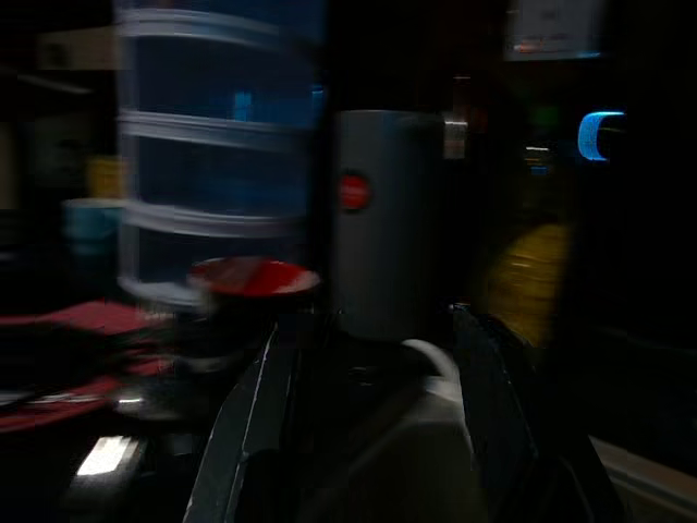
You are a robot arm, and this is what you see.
[INFO] far object the surface at (63, 166) vs the surface at (516, 293): the surface at (63, 166)
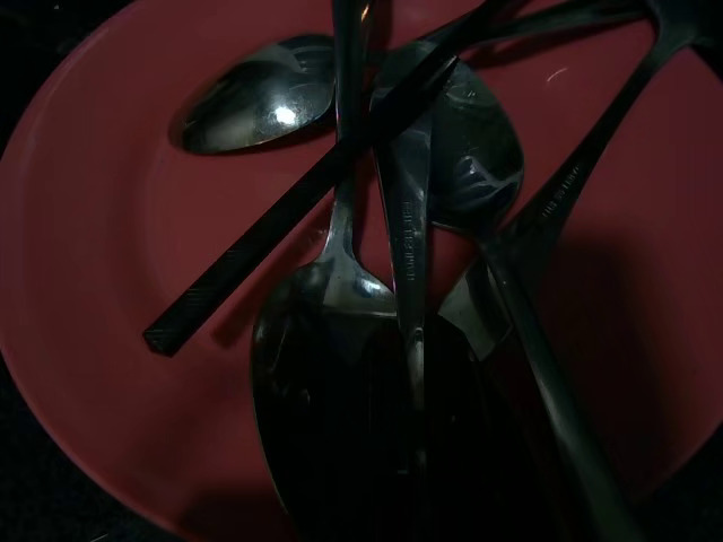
[INFO] far object the surface at (677, 491) vs the surface at (574, 20): the surface at (574, 20)
